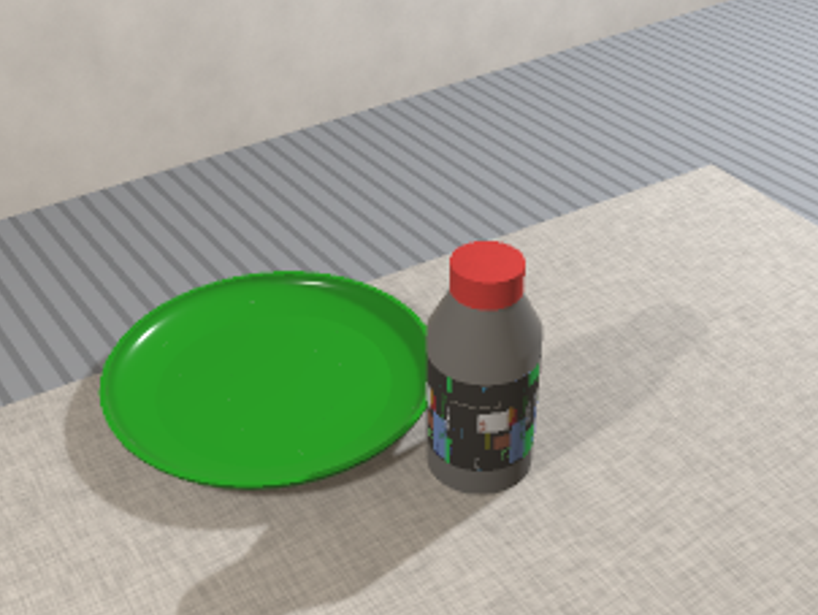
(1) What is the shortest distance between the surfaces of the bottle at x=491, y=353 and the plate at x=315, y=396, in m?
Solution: around 0.005 m
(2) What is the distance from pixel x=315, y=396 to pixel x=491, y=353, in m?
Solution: around 0.126 m
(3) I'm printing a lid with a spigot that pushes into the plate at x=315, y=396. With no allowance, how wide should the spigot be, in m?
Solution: around 0.156 m
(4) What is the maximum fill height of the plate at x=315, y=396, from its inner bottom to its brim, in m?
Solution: around 0.012 m
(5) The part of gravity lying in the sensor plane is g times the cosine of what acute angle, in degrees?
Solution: around 36 deg
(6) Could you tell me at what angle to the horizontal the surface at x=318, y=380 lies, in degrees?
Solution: around 0 deg
